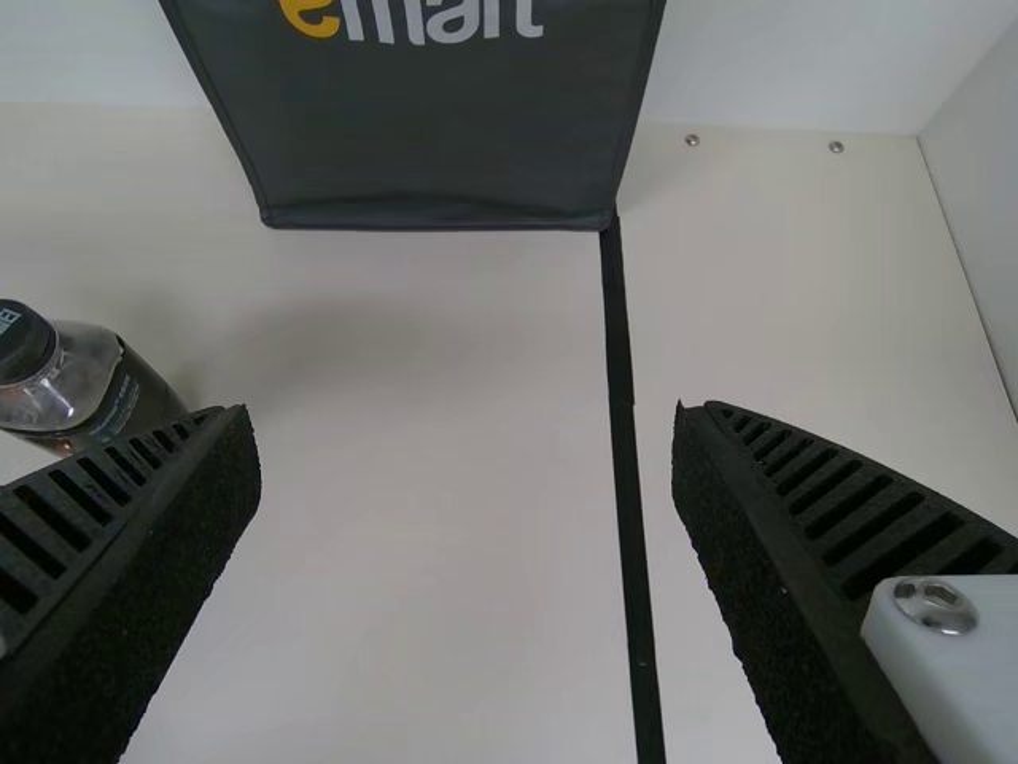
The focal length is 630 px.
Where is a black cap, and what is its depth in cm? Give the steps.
Position in the image: (26, 333)
Opposite edges: (27, 307), (27, 376)
Apparent size = 376 - 307 = 69 px
Physical size ≈ 3.3 cm
Distance = focal length · physical size / apparent size = 630 · 3.3 / 69 = 30.1 cm
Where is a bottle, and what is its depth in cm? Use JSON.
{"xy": [75, 389], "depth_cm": 32.2}
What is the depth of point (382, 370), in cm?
47.4
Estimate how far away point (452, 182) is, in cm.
48.0
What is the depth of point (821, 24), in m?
0.505
